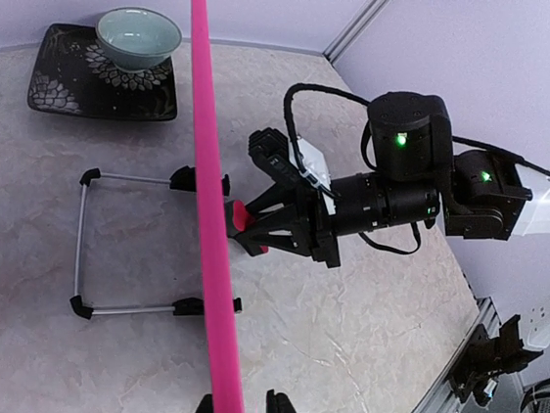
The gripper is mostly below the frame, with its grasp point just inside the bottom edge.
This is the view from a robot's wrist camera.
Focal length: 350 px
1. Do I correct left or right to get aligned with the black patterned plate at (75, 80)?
The black patterned plate at (75, 80) is positioned to the gripper's left.
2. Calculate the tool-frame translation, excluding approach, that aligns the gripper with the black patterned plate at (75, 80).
The in-plane displacement from the gripper axis to the black patterned plate at (75, 80) amounts to 21.7 cm to the left and 9.9 cm up.
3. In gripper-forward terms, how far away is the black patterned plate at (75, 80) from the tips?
Along the gripper's pointing direction, the black patterned plate at (75, 80) lies ahead of the fingertips by 37.8 cm.
